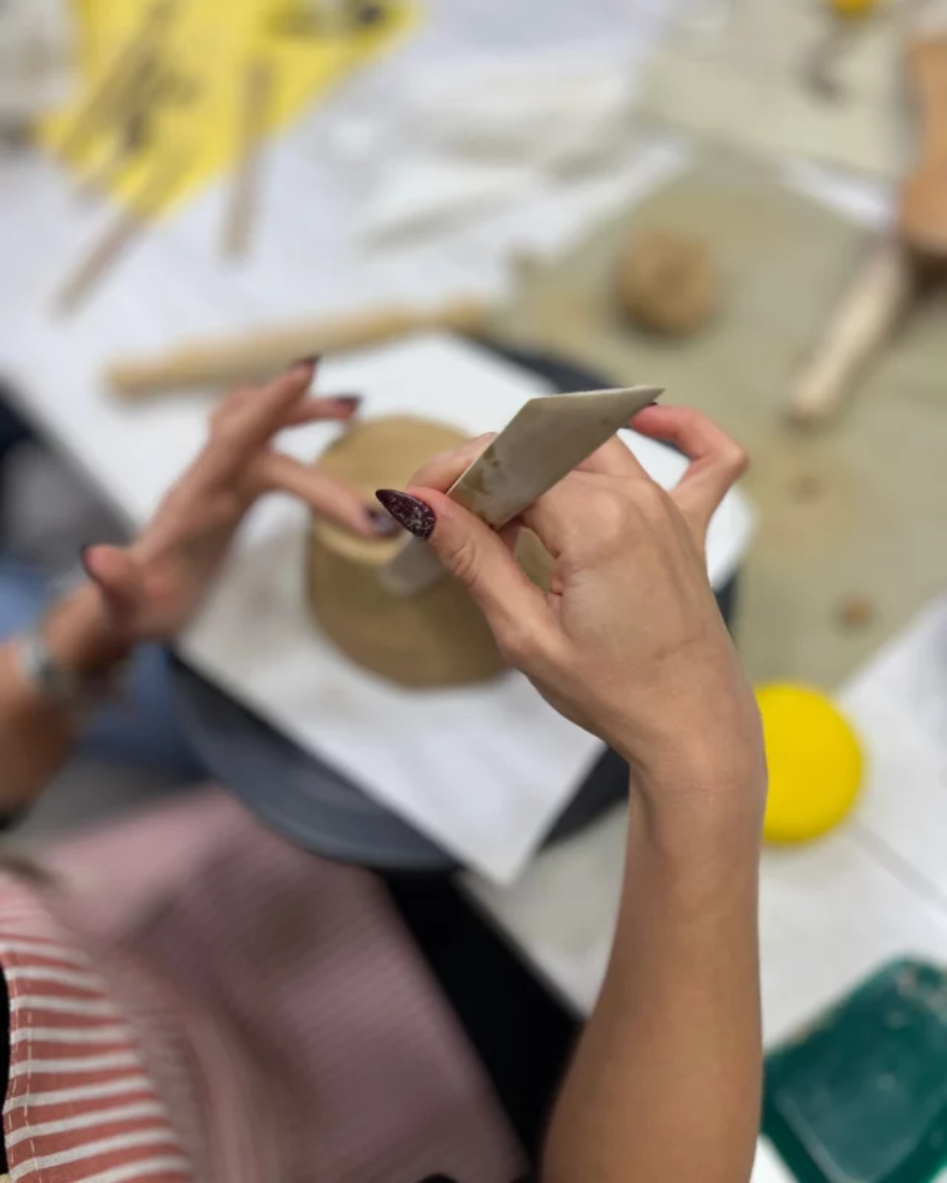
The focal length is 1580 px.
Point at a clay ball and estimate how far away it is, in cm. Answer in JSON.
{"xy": [668, 283], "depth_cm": 90.5}
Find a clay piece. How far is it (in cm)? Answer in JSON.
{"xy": [357, 564], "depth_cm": 71.1}
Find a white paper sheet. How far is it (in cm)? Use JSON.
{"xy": [370, 719], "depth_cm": 75.9}
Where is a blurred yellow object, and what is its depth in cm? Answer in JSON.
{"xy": [807, 762], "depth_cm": 70.3}
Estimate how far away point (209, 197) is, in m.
1.044
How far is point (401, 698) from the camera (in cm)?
76.6
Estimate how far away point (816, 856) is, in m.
0.708
